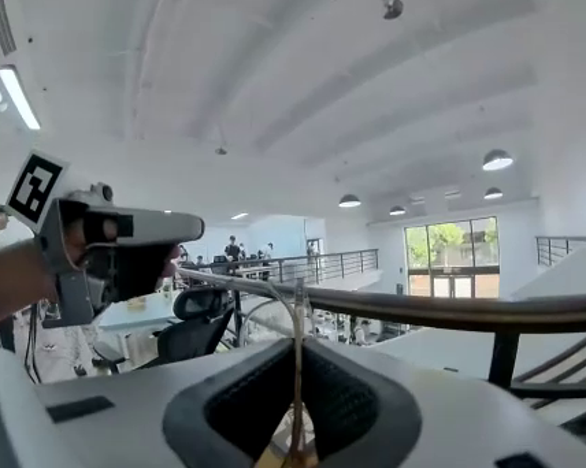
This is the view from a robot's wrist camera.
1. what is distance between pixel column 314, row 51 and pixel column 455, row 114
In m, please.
2.95 meters
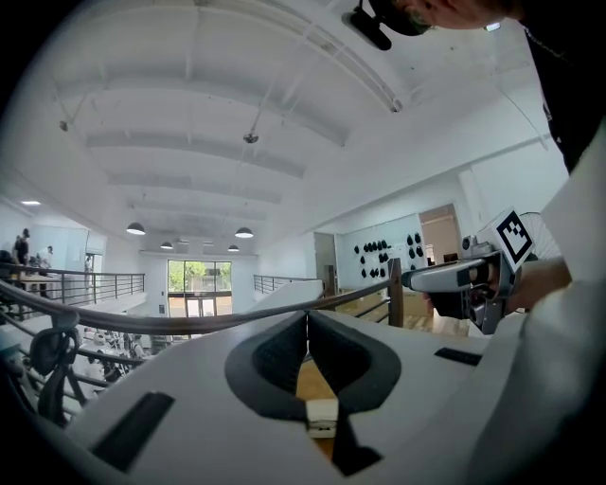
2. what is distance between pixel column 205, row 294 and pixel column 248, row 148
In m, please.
6.18 meters
